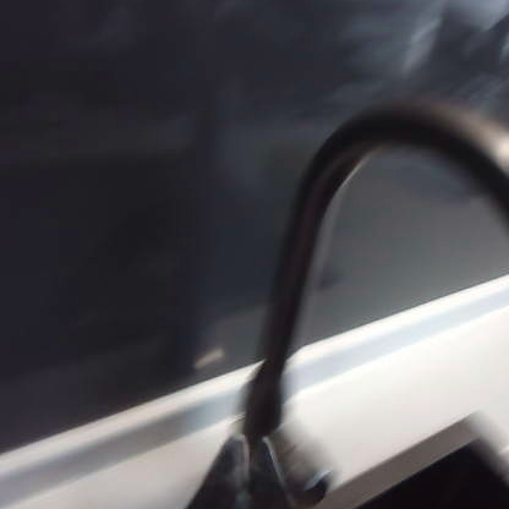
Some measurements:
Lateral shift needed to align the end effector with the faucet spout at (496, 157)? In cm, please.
right: 7.5 cm
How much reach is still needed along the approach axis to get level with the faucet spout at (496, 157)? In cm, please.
12.1 cm
